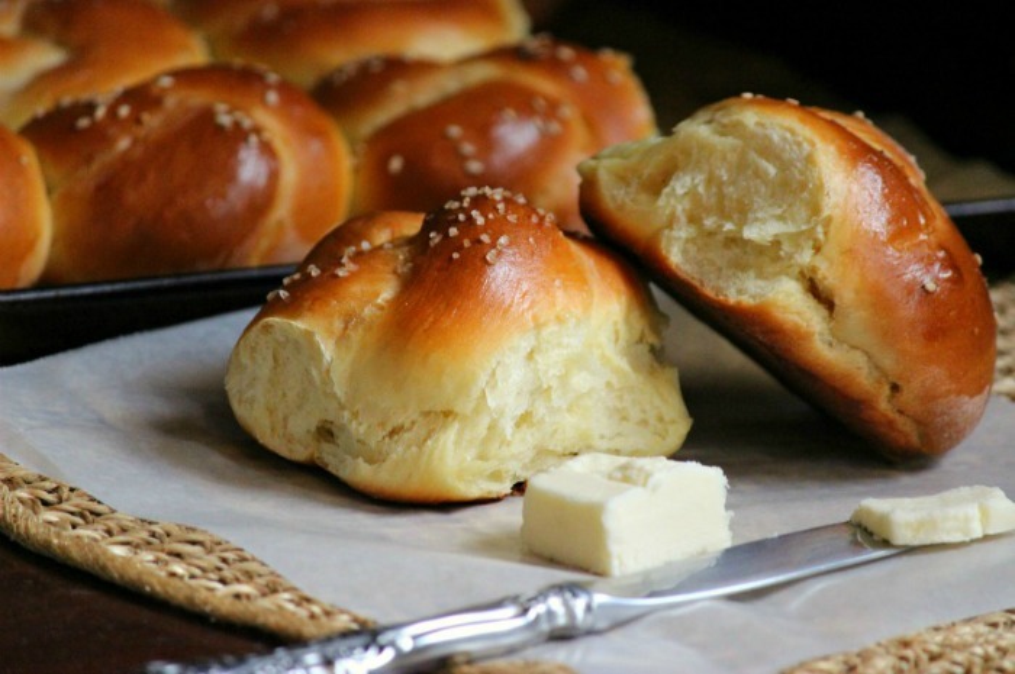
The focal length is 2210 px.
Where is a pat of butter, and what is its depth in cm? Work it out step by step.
Position in the image: (625, 512)
Edge pixels: (522, 516), (725, 509)
Apparent size = sqrt((725 - 522)**2 + (516 - 509)**2) = 203 px
Physical size ~ 3.3 cm
Depth = focal length * physical size / apparent size = 2210 * 3.3 / 203 = 35.9 cm
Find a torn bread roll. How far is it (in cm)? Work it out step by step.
Position in the image: (457, 354)
Edge pixels: (231, 363), (657, 350)
Apparent size = sqrt((657 - 231)**2 + (363 - 350)**2) = 426 px
Physical size ~ 7.6 cm
Depth = focal length * physical size / apparent size = 2210 * 7.6 / 426 = 39.4 cm
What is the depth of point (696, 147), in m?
0.402
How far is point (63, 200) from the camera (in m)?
0.499
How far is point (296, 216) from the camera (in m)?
0.513
